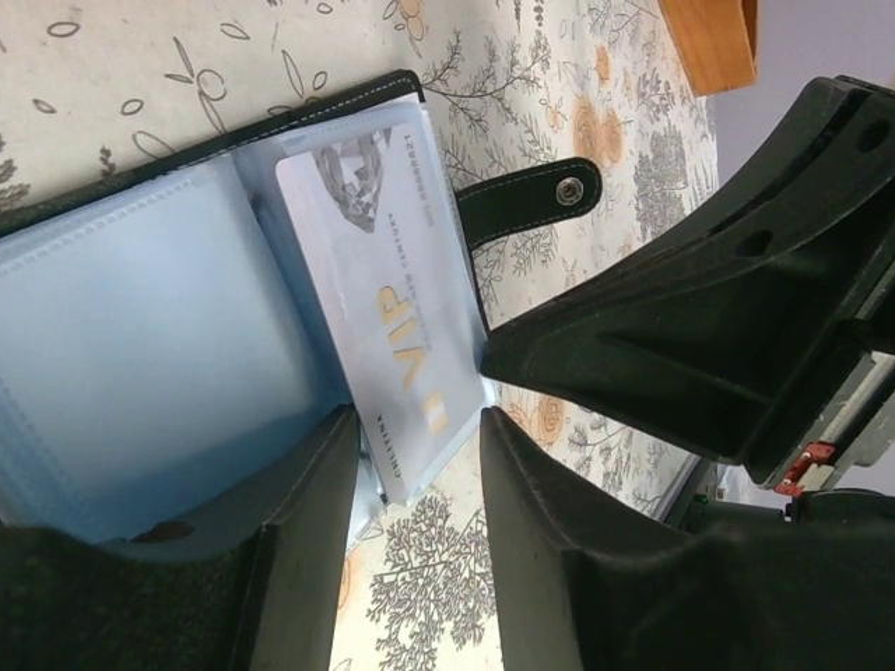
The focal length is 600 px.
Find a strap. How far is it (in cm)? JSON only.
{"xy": [536, 196], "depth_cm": 19.4}
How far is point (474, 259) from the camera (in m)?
0.215
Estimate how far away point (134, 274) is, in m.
0.107
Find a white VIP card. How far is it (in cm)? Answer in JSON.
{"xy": [367, 195], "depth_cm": 14.4}
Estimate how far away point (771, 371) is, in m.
0.162
